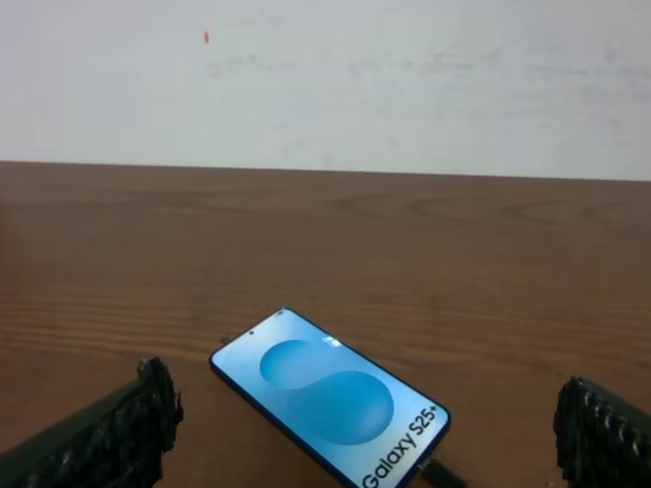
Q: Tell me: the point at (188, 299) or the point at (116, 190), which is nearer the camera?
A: point at (188, 299)
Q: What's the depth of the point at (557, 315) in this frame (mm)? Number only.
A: 354
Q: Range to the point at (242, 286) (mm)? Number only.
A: 401
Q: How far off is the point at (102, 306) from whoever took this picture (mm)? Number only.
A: 385
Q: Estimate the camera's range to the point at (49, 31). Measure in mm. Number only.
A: 564
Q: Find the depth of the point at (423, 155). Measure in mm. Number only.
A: 596
